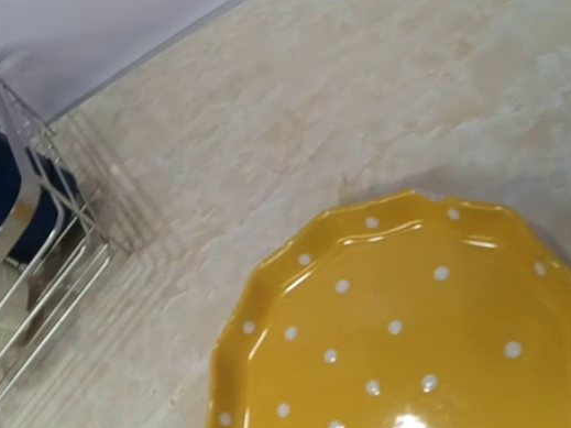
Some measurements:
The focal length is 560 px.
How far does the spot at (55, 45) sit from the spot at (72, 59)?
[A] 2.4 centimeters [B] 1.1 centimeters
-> [A]
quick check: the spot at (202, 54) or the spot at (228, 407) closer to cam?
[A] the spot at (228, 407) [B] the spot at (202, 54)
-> [A]
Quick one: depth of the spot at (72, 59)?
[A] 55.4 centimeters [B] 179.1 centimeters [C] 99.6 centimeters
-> [A]
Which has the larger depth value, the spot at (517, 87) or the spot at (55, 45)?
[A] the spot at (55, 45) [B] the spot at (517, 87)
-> [A]
